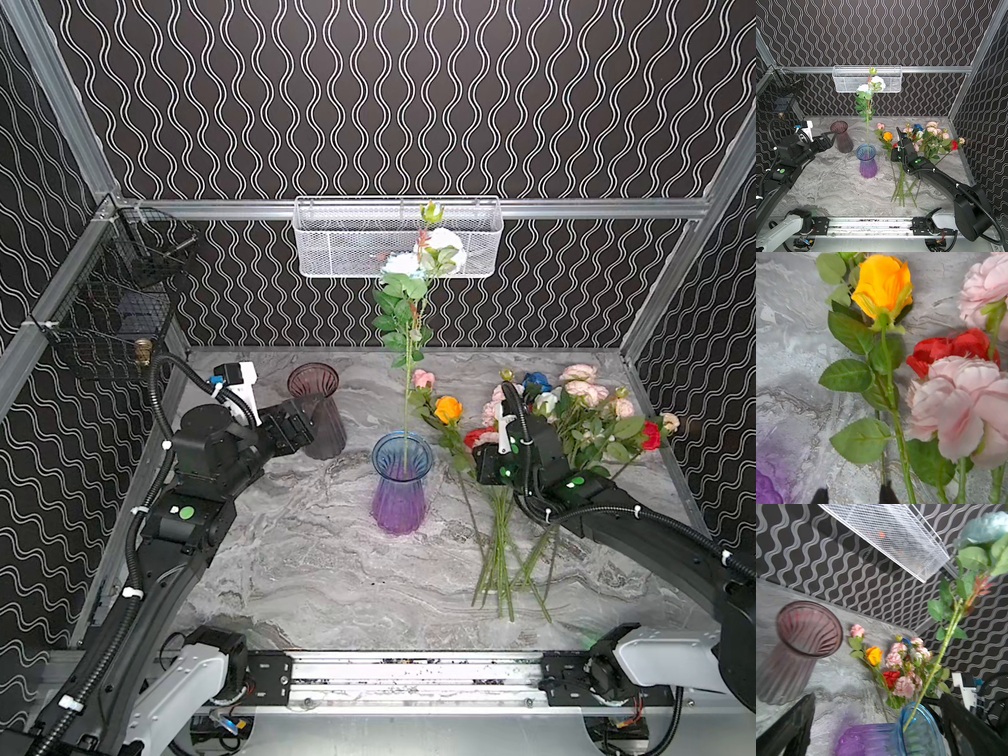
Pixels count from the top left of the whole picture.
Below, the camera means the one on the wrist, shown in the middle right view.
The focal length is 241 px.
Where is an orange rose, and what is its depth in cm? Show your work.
Location: (883, 283)
Opposite edges: (858, 281), (911, 294)
Apparent span = sqrt((911 - 858)**2 + (294 - 281)**2) = 55 px
Real span ~ 5.8 cm
Depth = focal length * real span / apparent span = 241 * 5.8 / 55 = 25.4 cm
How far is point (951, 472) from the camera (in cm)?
18.8
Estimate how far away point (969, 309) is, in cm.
22.6
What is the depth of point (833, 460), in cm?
24.7
